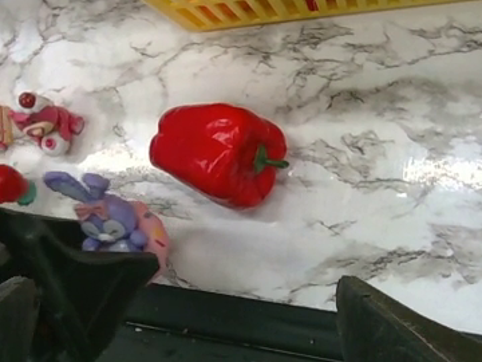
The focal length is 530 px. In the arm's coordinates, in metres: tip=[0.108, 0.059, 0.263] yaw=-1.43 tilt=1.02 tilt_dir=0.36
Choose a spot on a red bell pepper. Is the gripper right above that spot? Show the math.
Red bell pepper: pixel (217, 148)
Where the gripper would land: (312, 278)
Gap right in the picture ≈ -0.049 m
Gap up in the picture ≈ 0.086 m
Picture right, in the arm's axes = (cos(yaw), sin(yaw)) = (cos(-1.43), sin(-1.43)) = (0.140, -0.990)
Picture up, in the arm's axes = (-sin(yaw), cos(yaw)) = (0.990, 0.140)
Move = gap right * picture right + gap up * picture up = -0.049 * (0.140, -0.990) + 0.086 * (0.990, 0.140) = (0.078, 0.061) m
Goal = tip + move = (0.108, 0.059) + (0.078, 0.061) = (0.186, 0.120) m
Length of the move = sqrt(0.078^2 + 0.061^2) = 0.099 m
Lined up (within 0.02 m)? 0.099 >= 0.02, so no
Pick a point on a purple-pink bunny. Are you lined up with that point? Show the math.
Purple-pink bunny: pixel (107, 215)
Where the gripper would land: (312, 278)
Gap right in the picture ≈ -0.112 m
Gap up in the picture ≈ 0.041 m
Picture right, in the arm's axes = (cos(yaw), sin(yaw)) = (cos(-1.43), sin(-1.43)) = (0.140, -0.990)
Picture up, in the arm's axes = (-sin(yaw), cos(yaw)) = (0.990, 0.140)
Move = gap right * picture right + gap up * picture up = -0.112 * (0.140, -0.990) + 0.041 * (0.990, 0.140) = (0.025, 0.117) m
Goal = tip + move = (0.108, 0.059) + (0.025, 0.117) = (0.133, 0.176) m
Length of the move = sqrt(0.025^2 + 0.117^2) = 0.120 m
Lined up (within 0.02 m)? 0.120 >= 0.02, so no
